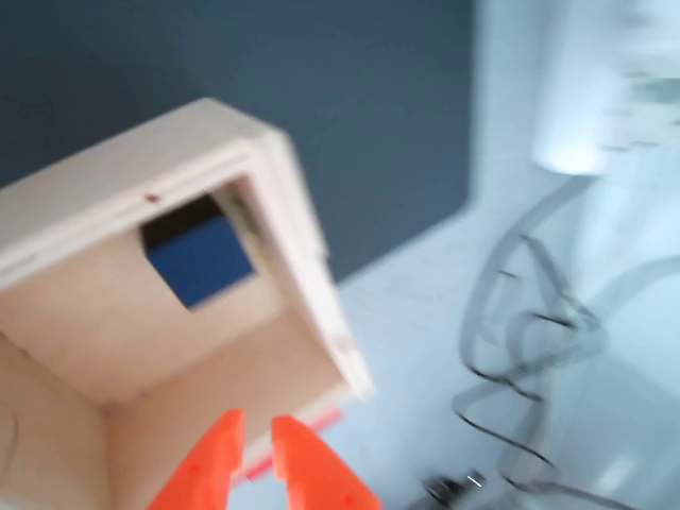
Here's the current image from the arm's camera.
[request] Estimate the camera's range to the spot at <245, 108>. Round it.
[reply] The camera is 22cm from the spot at <245, 108>.
